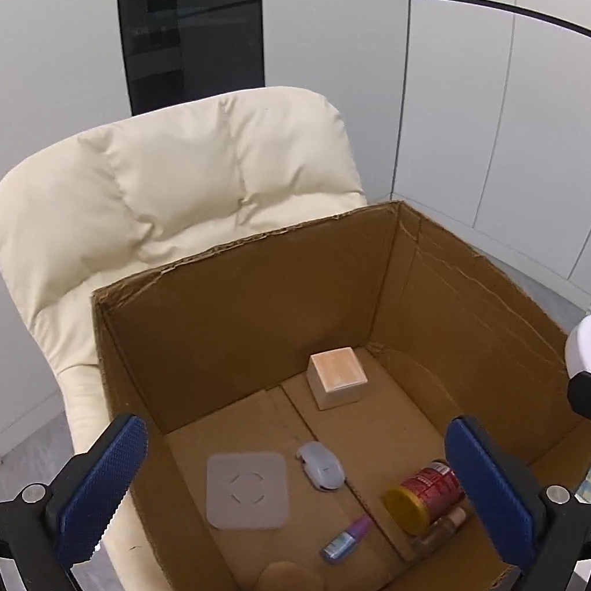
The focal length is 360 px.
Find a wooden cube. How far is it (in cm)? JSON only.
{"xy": [336, 377], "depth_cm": 38.1}
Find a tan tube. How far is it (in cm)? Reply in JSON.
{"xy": [443, 527], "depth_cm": 28.3}
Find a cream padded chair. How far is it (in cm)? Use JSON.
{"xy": [181, 184], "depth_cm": 41.4}
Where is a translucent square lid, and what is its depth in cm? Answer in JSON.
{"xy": [246, 490], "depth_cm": 30.8}
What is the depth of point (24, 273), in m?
0.297
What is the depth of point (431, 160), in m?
1.328
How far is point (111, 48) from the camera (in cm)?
48.5
